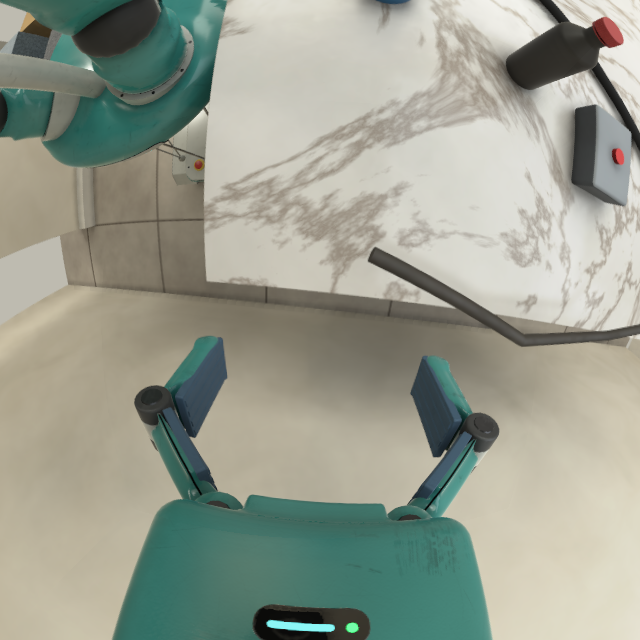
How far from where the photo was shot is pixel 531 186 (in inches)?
9.89

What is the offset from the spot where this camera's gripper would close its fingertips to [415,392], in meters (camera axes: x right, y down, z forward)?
(0.047, 0.013, -0.003)

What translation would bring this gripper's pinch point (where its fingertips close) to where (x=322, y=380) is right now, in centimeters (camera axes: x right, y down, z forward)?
(0.7, 16.6, 72.4)

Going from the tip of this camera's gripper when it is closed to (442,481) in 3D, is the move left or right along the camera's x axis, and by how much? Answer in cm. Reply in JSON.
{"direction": "right", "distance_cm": 3.5}

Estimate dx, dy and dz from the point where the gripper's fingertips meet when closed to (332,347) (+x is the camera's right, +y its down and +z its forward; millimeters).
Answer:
(46, 80, 903)

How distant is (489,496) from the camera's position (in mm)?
479

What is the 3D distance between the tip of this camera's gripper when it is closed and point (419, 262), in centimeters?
23.4

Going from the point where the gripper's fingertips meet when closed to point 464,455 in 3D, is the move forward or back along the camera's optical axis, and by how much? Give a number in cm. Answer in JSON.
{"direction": "back", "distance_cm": 5.9}

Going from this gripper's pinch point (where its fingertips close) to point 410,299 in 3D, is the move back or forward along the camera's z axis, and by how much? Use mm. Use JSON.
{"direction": "forward", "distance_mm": 201}

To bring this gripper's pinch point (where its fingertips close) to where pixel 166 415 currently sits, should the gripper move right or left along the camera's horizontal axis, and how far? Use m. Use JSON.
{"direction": "left", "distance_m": 0.053}

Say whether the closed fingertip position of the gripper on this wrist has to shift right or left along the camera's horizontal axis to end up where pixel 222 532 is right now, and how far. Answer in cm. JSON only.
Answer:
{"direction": "left", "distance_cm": 1.9}

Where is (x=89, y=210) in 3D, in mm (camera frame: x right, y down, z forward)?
(-1328, -631, 1128)

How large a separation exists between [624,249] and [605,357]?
1594mm

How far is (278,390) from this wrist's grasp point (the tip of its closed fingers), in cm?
70.0

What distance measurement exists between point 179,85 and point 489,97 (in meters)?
0.435

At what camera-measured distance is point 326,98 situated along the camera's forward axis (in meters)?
0.238

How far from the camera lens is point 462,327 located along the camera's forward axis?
129.0 centimetres

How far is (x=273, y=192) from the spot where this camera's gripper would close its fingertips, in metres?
0.236

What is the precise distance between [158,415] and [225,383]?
30.36 inches

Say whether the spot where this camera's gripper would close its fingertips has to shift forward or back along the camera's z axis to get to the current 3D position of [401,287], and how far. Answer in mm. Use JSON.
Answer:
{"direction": "forward", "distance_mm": 196}
